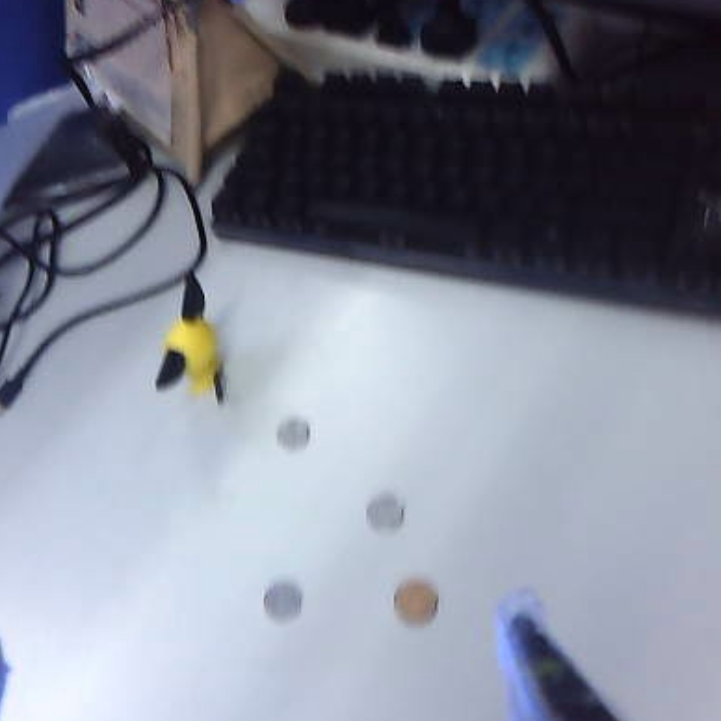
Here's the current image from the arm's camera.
(1) The doll at (192, 353) or the golden coin at (419, 603): which one is nearer the fingertips?
Solution: The golden coin.
